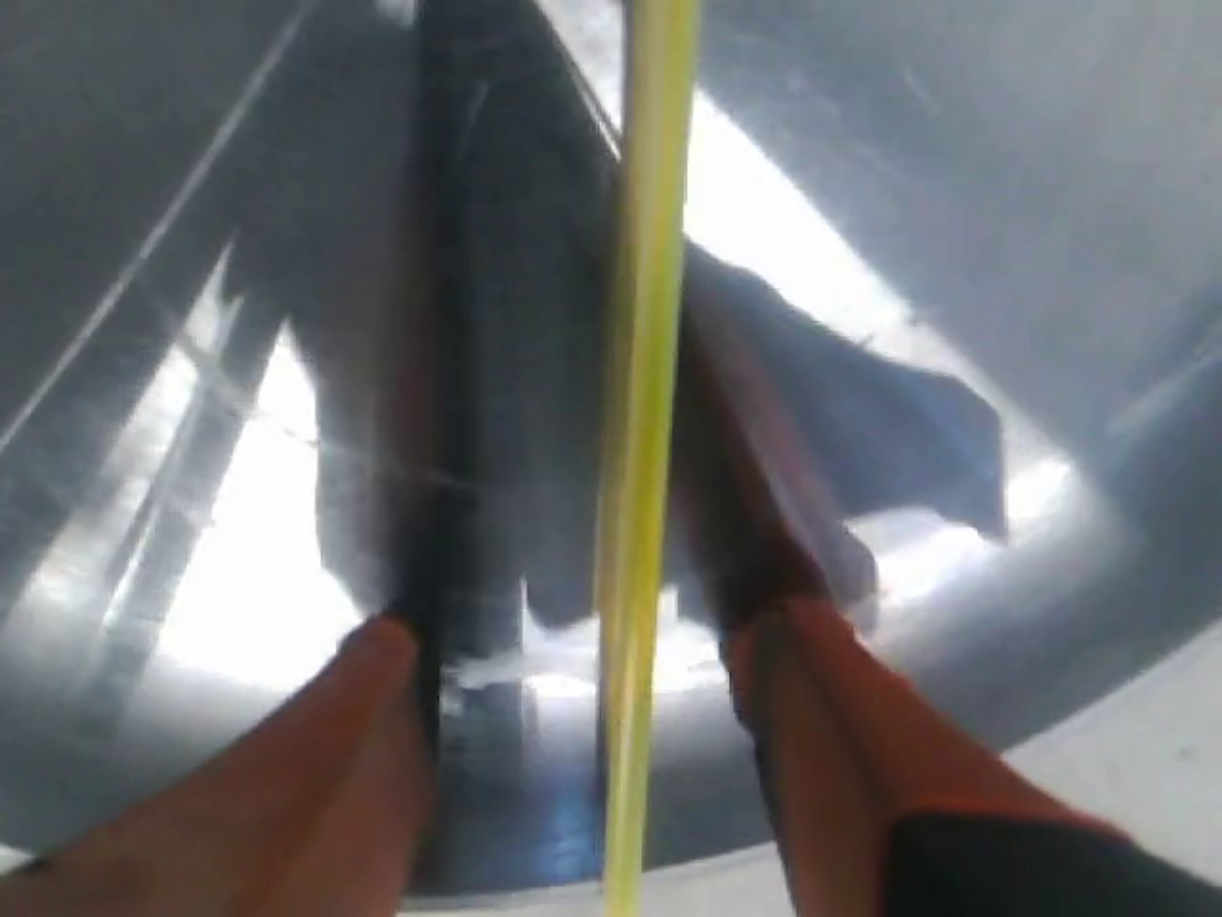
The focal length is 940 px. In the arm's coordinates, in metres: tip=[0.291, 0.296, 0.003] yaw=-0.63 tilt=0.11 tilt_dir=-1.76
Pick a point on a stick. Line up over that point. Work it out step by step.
Stick: at (640, 480)
Going straight down, the gripper lands at: (600, 628)
Error right in the picture ~ 0.003 m
Error up in the picture ~ 0.030 m
Picture right, in the arm's axes = (cos(yaw), sin(yaw)) = (cos(-0.63), sin(-0.63)) = (0.808, -0.589)
Picture up, in the arm's axes = (-sin(yaw), cos(yaw)) = (0.589, 0.808)
Move = error right * picture right + error up * picture up = 0.003 * (0.808, -0.589) + 0.030 * (0.589, 0.808) = (0.020, 0.022) m
Goal = tip + move = (0.291, 0.296) + (0.020, 0.022) = (0.311, 0.318) m
Distance to move = sqrt(0.020**2 + 0.022**2) = 0.030 m
Lined up already (within 0.02 m)? 0.030 >= 0.02, so no
